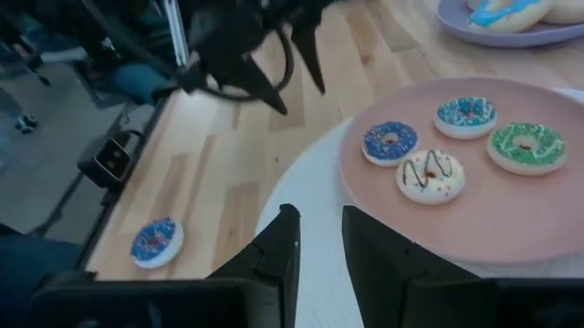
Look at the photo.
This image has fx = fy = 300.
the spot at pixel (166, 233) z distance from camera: 26.8cm
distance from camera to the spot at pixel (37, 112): 277.9cm
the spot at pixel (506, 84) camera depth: 26.9cm
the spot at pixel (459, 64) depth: 35.0cm
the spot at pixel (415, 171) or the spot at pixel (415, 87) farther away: the spot at pixel (415, 87)
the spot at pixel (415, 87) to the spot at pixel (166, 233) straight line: 28.1cm
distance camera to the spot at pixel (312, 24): 26.2cm
